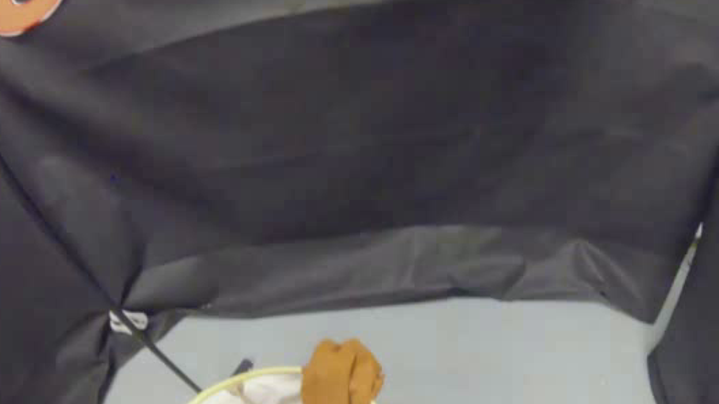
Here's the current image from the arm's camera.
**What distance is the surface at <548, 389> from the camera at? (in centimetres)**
About 82.6 centimetres from the camera.

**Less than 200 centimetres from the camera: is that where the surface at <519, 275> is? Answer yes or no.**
Yes

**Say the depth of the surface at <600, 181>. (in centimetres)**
96.4 centimetres, roughly.

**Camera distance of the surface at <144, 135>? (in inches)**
I'd estimate 31.2 inches.

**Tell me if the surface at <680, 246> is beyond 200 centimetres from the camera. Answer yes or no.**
No

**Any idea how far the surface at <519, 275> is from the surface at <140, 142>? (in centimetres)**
I get 98.5 centimetres.

